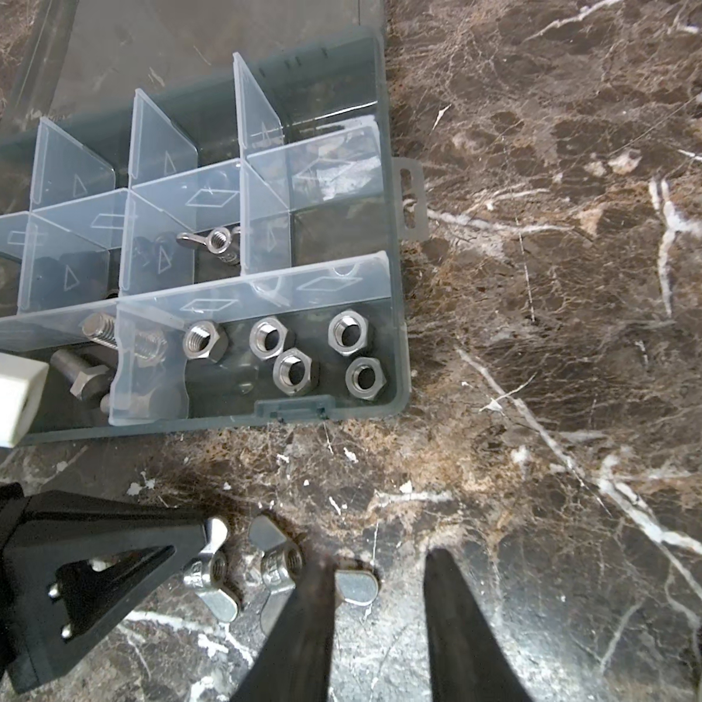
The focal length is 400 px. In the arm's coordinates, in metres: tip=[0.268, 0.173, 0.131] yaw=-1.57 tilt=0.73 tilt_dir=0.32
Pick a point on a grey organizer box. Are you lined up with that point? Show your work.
Grey organizer box: at (308, 193)
Spot straight below the gripper: (438, 501)
Error right in the picture ≈ -0.071 m
Error up in the picture ≈ 0.168 m
Picture right, in the arm's axes = (cos(yaw), sin(yaw)) = (cos(-1.57), sin(-1.57)) = (0.001, -1.000)
Picture up, in the arm's axes = (-sin(yaw), cos(yaw)) = (1.000, 0.001)
Move = error right × picture right + error up × picture up = -0.071 × (0.001, -1.000) + 0.168 × (1.000, 0.001) = (0.168, 0.071) m
Goal = tip + move = (0.268, 0.173) + (0.168, 0.071) = (0.436, 0.244) m
Distance to move = √(0.168² + 0.071²) = 0.182 m
Lined up (within 0.02 m)? 0.182 ≥ 0.02, so no
